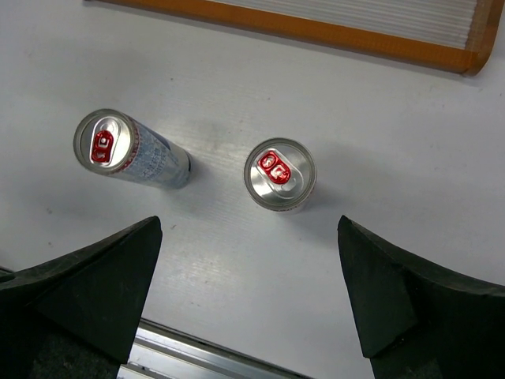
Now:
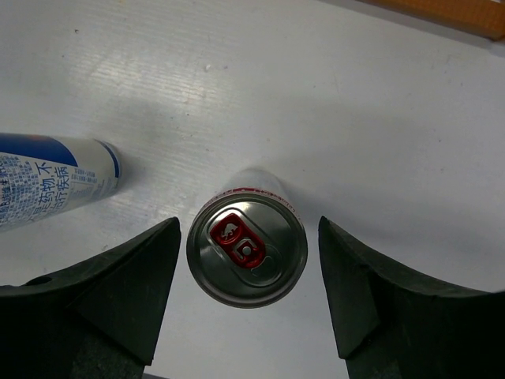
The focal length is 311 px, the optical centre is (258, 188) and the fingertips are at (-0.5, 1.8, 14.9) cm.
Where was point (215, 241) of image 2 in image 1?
[260, 166]
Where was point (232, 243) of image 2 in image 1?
[270, 168]
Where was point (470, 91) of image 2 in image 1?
[451, 110]
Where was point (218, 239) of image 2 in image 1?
[261, 165]
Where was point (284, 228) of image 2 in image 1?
[304, 162]
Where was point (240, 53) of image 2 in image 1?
[278, 89]
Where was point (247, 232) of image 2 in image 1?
[280, 162]
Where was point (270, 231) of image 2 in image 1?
[295, 163]
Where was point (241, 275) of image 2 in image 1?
[274, 188]
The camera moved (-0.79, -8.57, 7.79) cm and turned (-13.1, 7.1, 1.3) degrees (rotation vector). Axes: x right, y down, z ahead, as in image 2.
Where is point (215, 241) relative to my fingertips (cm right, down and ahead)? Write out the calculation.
Match in image 1: (260, 166)
Lens distortion: small
Corrected for the turn = (260, 166) rotated by (13.1, -7.1, -1.3) degrees = (219, 92)
Disparity in y = 92 - 241 = -149 px
Pixels from centre = 92 - 188 = -96 px
Depth = (focal length * move down - pixels from centre * move ahead) / disparity = (311 * (-8.57) - (-96) * 7.79) / (-149) = (-2665.27 - (-747.84)) / (-149) = -1917.43 / (-149) = 12.9 cm
Right of the camera = (x - centre x) * depth / focal length = (215 - 258) * 12.9 / 311 = -1.8 cm
Down from the camera = (y - centre y) * depth / focal length = (241 - 188) * 12.9 / 311 = 2.2 cm
From the fingertips = (right, down, depth) - fingertips = (-1.8, 2.2, 12.9) - (-0.5, 1.8, 14.9) = (-1.3, 0.4, -2.0) cm
Between the fingers? maybe
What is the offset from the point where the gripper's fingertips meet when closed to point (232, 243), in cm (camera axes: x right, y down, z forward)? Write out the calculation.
Match in image 1: (270, 168)
Lens distortion: small
Corrected for the turn = (270, 168) rotated by (13.1, -7.1, -1.3) degrees = (230, 94)
Disparity in y = 94 - 243 = -149 px
Pixels from centre = 94 - 188 = -94 px
Depth = (focal length * move down - pixels from centre * move ahead) / disparity = (311 * (-8.57) - (-94) * 7.79) / (-149) = (-2665.27 - (-732.26)) / (-149) = -1933.01 / (-149) = 13.0 cm
Right of the camera = (x - centre x) * depth / focal length = (232 - 258) * 13.0 / 311 = -1.1 cm
Down from the camera = (y - centre y) * depth / focal length = (243 - 188) * 13.0 / 311 = 2.3 cm
From the fingertips = (right, down, depth) - fingertips = (-1.1, 2.3, 13.0) - (-0.5, 1.8, 14.9) = (-0.6, 0.5, -1.9) cm
Between the fingers? maybe
